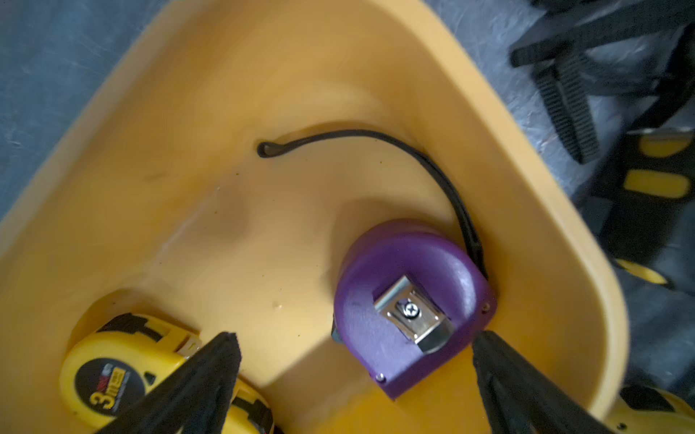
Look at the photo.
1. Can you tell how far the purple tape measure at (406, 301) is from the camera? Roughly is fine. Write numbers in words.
ten centimetres
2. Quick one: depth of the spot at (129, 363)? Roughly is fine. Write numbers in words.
twelve centimetres
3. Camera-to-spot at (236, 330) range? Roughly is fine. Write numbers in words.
fifteen centimetres
